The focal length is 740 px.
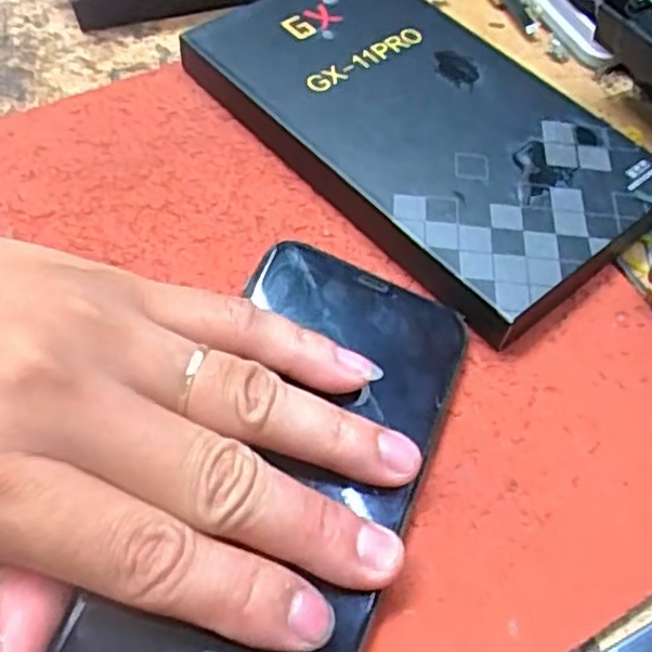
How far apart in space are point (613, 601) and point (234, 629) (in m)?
0.102

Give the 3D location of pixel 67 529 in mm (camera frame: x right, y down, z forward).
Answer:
(-56, 44, 161)

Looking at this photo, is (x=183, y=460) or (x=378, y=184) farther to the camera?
(x=378, y=184)

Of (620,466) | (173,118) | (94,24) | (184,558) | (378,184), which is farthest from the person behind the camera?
(94,24)

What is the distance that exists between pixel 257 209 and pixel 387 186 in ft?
0.159

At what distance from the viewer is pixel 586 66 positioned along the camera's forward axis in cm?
30.4

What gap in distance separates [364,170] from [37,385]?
0.133 m

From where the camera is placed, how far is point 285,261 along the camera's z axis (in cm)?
23.0

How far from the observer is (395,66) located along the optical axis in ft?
0.928

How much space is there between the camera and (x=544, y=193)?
0.811ft

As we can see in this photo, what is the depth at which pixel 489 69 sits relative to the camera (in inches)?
11.10

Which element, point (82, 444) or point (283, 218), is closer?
point (82, 444)

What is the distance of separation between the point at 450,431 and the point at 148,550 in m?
0.097

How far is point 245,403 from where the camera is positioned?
0.185 metres

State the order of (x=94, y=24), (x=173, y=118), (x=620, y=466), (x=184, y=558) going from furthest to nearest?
1. (x=94, y=24)
2. (x=173, y=118)
3. (x=620, y=466)
4. (x=184, y=558)

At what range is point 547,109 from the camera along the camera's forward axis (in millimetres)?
270

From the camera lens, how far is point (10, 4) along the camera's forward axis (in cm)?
32.3

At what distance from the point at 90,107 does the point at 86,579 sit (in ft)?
0.630

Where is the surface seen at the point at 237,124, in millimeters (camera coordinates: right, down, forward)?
(-34, -78, 284)

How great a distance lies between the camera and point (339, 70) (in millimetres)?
277

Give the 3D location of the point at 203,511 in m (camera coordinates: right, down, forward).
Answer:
(-0.029, 0.043, 0.173)

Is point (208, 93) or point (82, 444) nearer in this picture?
point (82, 444)

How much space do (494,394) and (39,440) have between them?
0.132 meters
